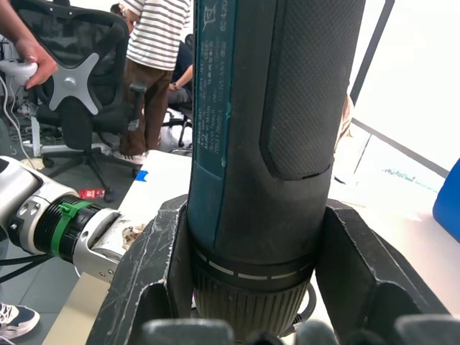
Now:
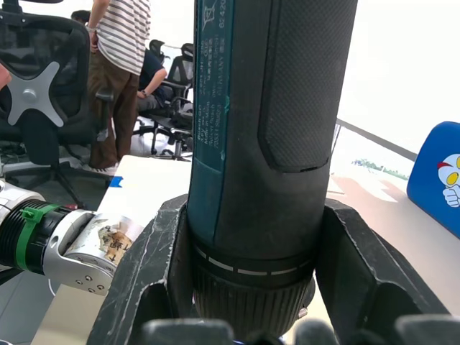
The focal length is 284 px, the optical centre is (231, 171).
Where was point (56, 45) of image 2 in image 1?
[98, 36]
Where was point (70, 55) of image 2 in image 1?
[110, 47]
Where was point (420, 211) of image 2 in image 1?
[445, 232]
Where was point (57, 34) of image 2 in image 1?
[100, 26]
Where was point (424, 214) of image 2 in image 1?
[449, 236]
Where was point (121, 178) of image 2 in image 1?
[147, 173]
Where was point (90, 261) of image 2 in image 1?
[113, 257]
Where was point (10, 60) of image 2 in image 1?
[55, 48]
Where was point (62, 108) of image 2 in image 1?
[98, 97]
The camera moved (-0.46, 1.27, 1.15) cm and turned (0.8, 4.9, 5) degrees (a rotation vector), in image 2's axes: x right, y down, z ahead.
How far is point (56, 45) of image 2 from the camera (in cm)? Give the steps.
Match in image 1: (98, 36)
Lens distortion: small
Corrected for the turn = (98, 36) rotated by (-0.8, -4.9, -5) degrees = (56, 48)
Shift in y = 48 − 45 = 3 px, too small to triangulate
Depth by eye ≈ 114.1 cm
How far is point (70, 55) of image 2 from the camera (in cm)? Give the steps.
Match in image 1: (110, 47)
Lens distortion: small
Corrected for the turn = (110, 47) rotated by (-0.8, -4.9, -5) degrees = (70, 59)
Shift in y = 59 − 55 = 4 px, too small to triangulate
Depth by eye ≈ 117.3 cm
